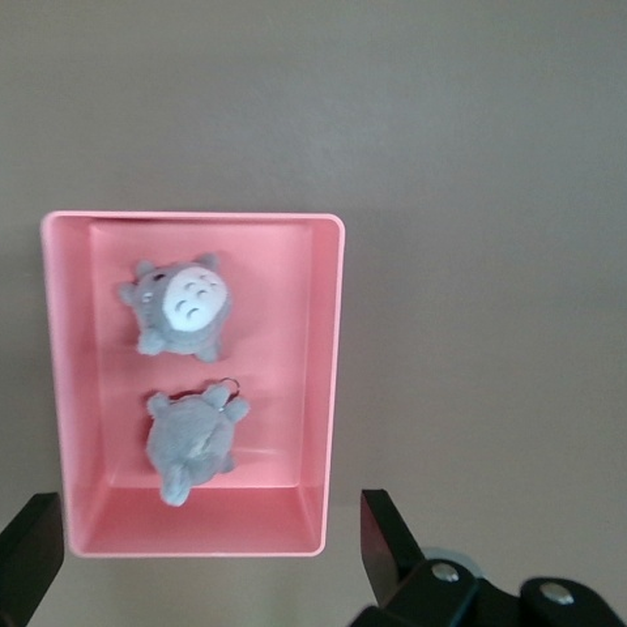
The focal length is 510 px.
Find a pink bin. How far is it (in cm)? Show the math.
Position in the image: (260, 510)
Edges: (193, 213), (193, 555)
Size in pixels = 555 − 213 = 342 px
Real size ≈ 33.1 cm
Distance = focal length × real size ÷ size in pixels = 510 × 33.1 ÷ 342 = 49.4 cm
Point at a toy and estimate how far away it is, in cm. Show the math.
Position in the image: (179, 301)
Edges: (136, 315), (231, 305)
Size in pixels = √((231 − 136)² + (315 − 305)²) = 96 px
Real size ≈ 8.6 cm
Distance = focal length × real size ÷ size in pixels = 510 × 8.6 ÷ 96 = 45.7 cm
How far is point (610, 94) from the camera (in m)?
0.477
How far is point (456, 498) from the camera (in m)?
0.580
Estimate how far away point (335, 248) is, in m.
0.420
